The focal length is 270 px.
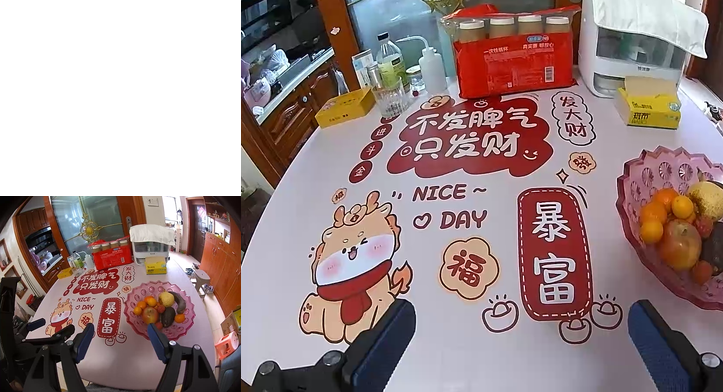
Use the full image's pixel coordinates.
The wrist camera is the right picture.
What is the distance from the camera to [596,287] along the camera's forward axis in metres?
0.304

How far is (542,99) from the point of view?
60.8cm

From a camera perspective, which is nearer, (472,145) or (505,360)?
(505,360)

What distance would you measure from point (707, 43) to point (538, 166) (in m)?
3.301

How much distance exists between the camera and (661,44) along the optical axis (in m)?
0.442

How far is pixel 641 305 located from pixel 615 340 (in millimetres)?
225

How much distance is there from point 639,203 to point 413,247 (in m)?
0.339

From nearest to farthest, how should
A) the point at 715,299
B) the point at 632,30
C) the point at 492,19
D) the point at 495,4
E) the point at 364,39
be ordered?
the point at 715,299
the point at 632,30
the point at 492,19
the point at 495,4
the point at 364,39

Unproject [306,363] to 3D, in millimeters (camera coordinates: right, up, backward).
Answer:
(-278, -234, -281)

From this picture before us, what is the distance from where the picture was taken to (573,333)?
27.2cm

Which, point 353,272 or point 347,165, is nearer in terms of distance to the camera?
point 353,272

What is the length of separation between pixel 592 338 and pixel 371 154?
1.792ft

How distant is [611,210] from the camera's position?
37.6 centimetres

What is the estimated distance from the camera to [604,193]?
0.400 m

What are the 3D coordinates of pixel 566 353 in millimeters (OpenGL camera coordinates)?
(93, -180, -258)

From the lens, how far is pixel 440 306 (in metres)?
0.321

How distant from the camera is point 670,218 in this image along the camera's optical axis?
0.969 feet
